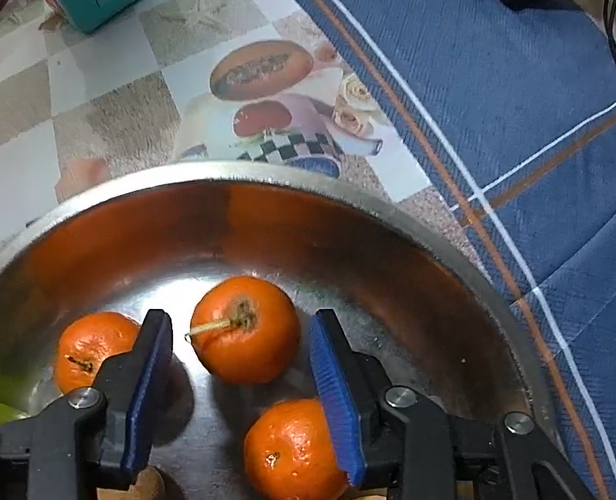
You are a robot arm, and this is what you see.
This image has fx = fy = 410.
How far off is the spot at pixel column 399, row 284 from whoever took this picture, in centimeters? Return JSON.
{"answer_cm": 14.1}

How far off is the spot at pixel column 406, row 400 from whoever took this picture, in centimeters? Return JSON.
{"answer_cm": 8.3}

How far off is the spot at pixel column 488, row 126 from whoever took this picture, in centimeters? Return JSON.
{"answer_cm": 18.2}

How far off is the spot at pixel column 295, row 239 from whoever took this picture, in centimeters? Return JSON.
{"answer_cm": 14.9}

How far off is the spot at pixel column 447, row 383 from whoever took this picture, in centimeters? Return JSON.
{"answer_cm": 14.0}

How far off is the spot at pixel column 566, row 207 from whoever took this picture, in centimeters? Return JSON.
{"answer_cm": 16.9}

